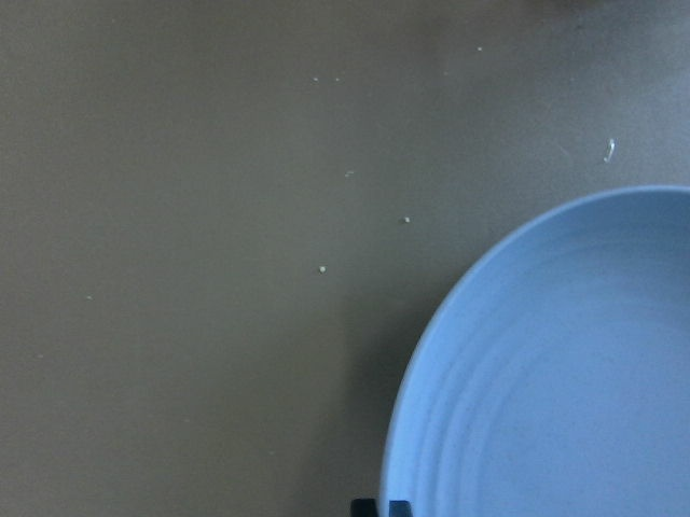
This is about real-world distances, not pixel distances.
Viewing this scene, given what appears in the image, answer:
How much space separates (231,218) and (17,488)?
0.110 meters

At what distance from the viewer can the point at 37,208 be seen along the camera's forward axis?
169mm

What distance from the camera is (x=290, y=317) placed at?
0.178m

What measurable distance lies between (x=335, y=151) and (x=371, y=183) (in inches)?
0.71

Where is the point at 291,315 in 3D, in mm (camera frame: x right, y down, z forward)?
(-19, 19, 178)

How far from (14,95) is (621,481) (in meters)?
0.259

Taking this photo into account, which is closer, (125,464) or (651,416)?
(125,464)

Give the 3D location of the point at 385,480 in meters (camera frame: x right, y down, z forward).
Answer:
(0.014, 0.075, 0.172)

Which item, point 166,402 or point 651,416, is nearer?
point 166,402

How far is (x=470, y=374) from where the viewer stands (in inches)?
7.12

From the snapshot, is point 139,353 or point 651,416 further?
point 651,416

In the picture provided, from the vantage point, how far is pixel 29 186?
17.0 cm

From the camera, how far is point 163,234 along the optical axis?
175 millimetres

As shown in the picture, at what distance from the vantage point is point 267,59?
0.617ft

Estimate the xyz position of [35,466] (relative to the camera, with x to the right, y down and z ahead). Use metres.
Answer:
(-0.100, 0.066, 0.160)

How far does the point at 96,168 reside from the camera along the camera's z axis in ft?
0.571

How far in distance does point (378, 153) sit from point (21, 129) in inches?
4.95

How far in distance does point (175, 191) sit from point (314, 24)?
0.083 metres

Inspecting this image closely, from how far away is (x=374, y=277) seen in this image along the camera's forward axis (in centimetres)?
18.4

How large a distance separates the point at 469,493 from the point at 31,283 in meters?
0.167

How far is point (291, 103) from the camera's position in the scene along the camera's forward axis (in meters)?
0.187
